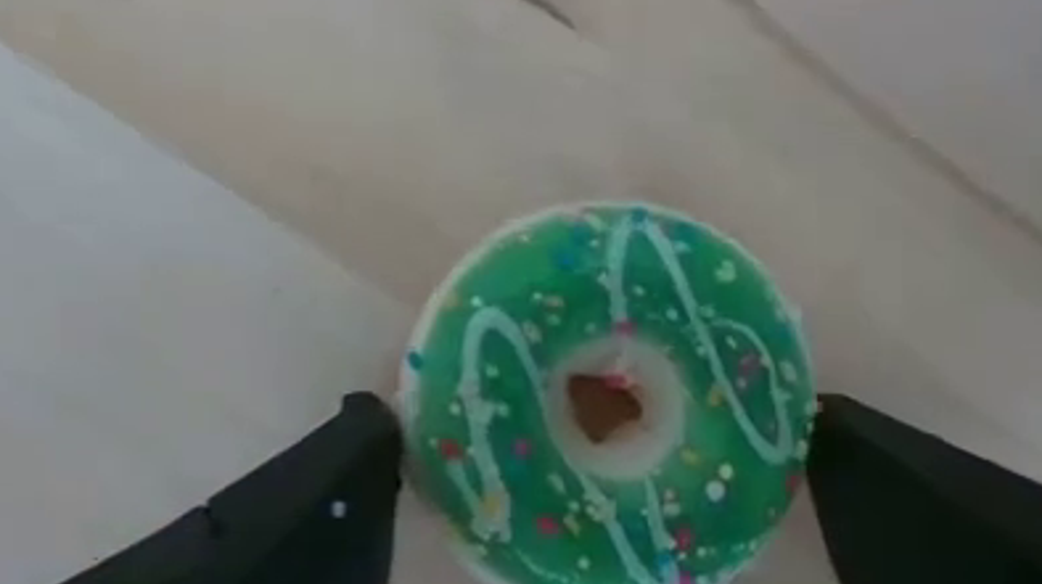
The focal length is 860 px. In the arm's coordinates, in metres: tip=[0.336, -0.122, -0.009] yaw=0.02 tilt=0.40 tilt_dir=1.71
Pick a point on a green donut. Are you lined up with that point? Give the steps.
Green donut: at (606, 413)
Going straight down, the gripper lands at: (606, 425)
Error right in the image ≈ 0.000 m
Error up in the image ≈ 0.003 m
Image right, in the arm's axes = (cos(yaw), sin(yaw)) = (cos(0.02), sin(0.02)) = (1.000, 0.020)
Image up, in the arm's axes = (-sin(yaw), cos(yaw)) = (-0.020, 1.000)
Move = error right × image right + error up × image up = 0.000 × (1.000, 0.020) + 0.003 × (-0.020, 1.000) = (0.000, 0.003) m
Goal = tip + move = (0.336, -0.122) + (0.000, 0.003) = (0.336, -0.119) m
Length of the move = √(0.000² + 0.003²) = 0.003 m
Lined up (within 0.02 m)? 0.003 < 0.02, so yes
